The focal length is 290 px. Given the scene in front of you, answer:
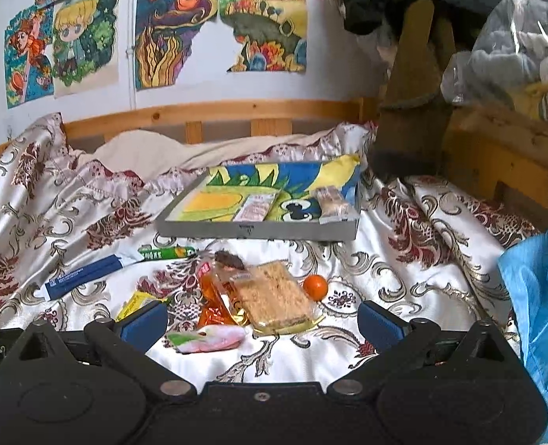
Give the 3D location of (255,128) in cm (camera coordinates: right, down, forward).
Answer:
(-5.1, -26.9, 81.2)

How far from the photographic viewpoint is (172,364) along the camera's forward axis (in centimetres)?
25.9

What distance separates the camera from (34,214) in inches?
19.68

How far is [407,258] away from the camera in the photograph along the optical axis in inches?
16.01

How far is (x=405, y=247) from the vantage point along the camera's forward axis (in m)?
0.424

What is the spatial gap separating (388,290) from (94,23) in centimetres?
104.8

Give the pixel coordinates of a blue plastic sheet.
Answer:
(542,315)

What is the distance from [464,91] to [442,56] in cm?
14.7

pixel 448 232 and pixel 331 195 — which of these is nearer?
pixel 448 232

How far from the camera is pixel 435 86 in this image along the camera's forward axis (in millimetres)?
400

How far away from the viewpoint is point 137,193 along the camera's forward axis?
603mm

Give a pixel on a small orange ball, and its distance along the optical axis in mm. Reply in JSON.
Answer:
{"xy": [315, 286], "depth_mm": 355}

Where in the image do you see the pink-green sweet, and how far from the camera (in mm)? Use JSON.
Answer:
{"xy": [208, 338], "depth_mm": 268}

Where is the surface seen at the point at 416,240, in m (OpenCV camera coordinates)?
(0.214, 0.025, 0.407)

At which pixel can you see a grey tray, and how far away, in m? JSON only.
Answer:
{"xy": [259, 230], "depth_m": 0.451}

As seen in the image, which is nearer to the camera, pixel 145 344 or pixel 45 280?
pixel 145 344

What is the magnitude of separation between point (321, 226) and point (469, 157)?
1.043 feet

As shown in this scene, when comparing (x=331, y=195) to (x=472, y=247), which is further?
(x=331, y=195)

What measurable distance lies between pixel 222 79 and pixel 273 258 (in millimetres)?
629

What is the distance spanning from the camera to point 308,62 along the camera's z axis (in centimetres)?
79.6

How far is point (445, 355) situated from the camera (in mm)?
73
